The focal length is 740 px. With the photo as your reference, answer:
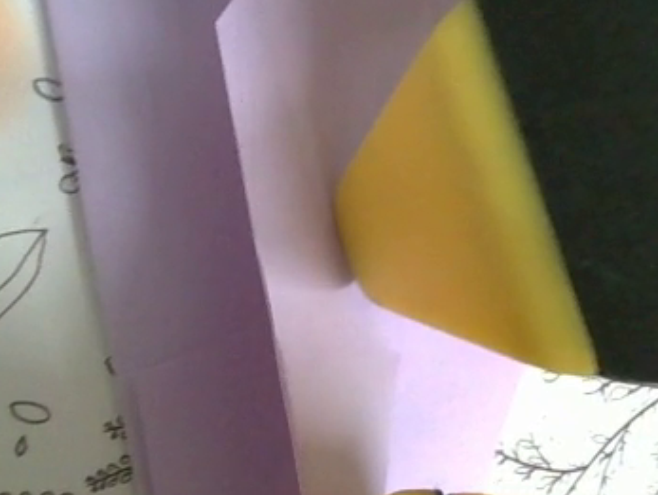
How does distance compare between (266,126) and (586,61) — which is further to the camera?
(266,126)

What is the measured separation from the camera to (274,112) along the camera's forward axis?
0.328 feet

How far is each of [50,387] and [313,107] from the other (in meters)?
0.049

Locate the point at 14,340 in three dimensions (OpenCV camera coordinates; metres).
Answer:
(-0.037, 0.011, 0.093)

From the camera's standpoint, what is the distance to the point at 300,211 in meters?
0.100

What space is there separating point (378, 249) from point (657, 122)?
0.039 m

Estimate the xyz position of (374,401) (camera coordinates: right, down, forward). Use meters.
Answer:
(0.007, 0.022, 0.106)

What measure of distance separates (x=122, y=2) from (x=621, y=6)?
0.073m

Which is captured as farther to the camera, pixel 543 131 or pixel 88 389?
pixel 88 389

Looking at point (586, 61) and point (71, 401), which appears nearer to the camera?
point (586, 61)

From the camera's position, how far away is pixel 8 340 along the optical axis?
0.093m

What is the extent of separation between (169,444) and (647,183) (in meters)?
0.072

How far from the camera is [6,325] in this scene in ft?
0.306

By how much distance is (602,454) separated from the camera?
156 millimetres

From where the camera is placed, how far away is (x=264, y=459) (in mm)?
110

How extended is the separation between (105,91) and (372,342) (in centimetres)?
5.0

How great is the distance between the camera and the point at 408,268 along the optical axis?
8.4 centimetres

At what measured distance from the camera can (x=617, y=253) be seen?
0.061 m

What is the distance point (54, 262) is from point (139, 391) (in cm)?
2.0

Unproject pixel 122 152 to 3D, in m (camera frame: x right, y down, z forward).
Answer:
(-0.027, -0.013, 0.104)

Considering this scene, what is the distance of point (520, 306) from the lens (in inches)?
2.61
